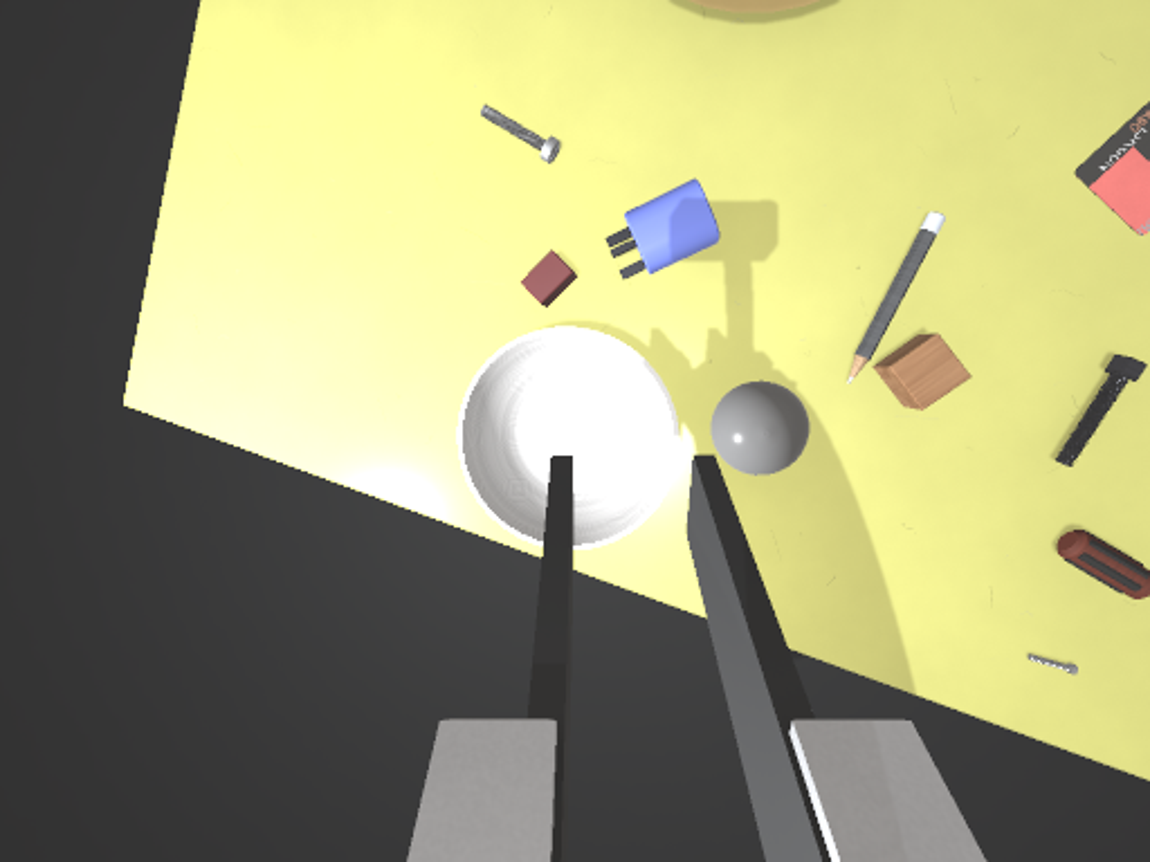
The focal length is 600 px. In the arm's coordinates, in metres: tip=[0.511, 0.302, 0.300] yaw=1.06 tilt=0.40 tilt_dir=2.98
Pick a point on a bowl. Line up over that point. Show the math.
Bowl: at (576, 416)
Going straight down, the gripper lands at: (655, 412)
Error right in the picture ≈ -0.054 m
Error up in the picture ≈ -0.005 m
Picture right, in the arm's axes = (cos(yaw), sin(yaw)) = (cos(1.06), sin(1.06)) = (0.489, 0.872)
Picture up, in the arm's axes = (-sin(yaw), cos(yaw)) = (-0.872, 0.489)
Move = error right × picture right + error up × picture up = -0.054 × (0.489, 0.872) + (-0.005) × (-0.872, 0.489) = (-0.022, -0.050) m
New position = tip + move = (0.511, 0.302) + (-0.022, -0.050) = (0.489, 0.252) m
Distance to move = √((-0.022)² + (-0.050)²) = 0.055 m
Lined up already (within 0.02 m)? 0.055 ≥ 0.02, so no
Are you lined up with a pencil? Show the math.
Pencil: at (897, 290)
Going straight down, the gripper lands at: (655, 412)
Error right in the picture ≈ 0.142 m
Error up in the picture ≈ 0.072 m
Picture right, in the arm's axes = (cos(yaw), sin(yaw)) = (cos(1.06), sin(1.06)) = (0.489, 0.872)
Picture up, in the arm's axes = (-sin(yaw), cos(yaw)) = (-0.872, 0.489)
Move = error right × picture right + error up × picture up = 0.142 × (0.489, 0.872) + 0.072 × (-0.872, 0.489) = (0.007, 0.159) m
New position = tip + move = (0.511, 0.302) + (0.007, 0.159) = (0.518, 0.461) m
Distance to move = √(0.007² + 0.159²) = 0.159 m
Lined up (within 0.02 m)? 0.159 ≥ 0.02, so no
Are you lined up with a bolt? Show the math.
Bolt: at (524, 133)
Going straight down, the gripper lands at: (655, 412)
Error right in the picture ≈ -0.084 m
Error up in the picture ≈ 0.175 m
Picture right, in the arm's axes = (cos(yaw), sin(yaw)) = (cos(1.06), sin(1.06)) = (0.489, 0.872)
Picture up, in the arm's axes = (-sin(yaw), cos(yaw)) = (-0.872, 0.489)
Move = error right × picture right + error up × picture up = -0.084 × (0.489, 0.872) + 0.175 × (-0.872, 0.489) = (-0.194, 0.012) m
New position = tip + move = (0.511, 0.302) + (-0.194, 0.012) = (0.317, 0.314) m
Distance to move = √((-0.194)² + 0.012²) = 0.194 m
Lined up (within 0.02 m)? 0.194 ≥ 0.02, so no
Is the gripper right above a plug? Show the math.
Plug: at (665, 230)
Going straight down, the gripper lands at: (655, 412)
Error right in the picture ≈ 0.005 m
Error up in the picture ≈ 0.107 m
Picture right, in the arm's axes = (cos(yaw), sin(yaw)) = (cos(1.06), sin(1.06)) = (0.489, 0.872)
Picture up, in the arm's axes = (-sin(yaw), cos(yaw)) = (-0.872, 0.489)
Move = error right × picture right + error up × picture up = 0.005 × (0.489, 0.872) + 0.107 × (-0.872, 0.489) = (-0.091, 0.057) m
New position = tip + move = (0.511, 0.302) + (-0.091, 0.057) = (0.420, 0.359) m
Distance to move = √((-0.091)² + 0.057²) = 0.107 m
Lined up (within 0.02 m)? 0.107 ≥ 0.02, so no
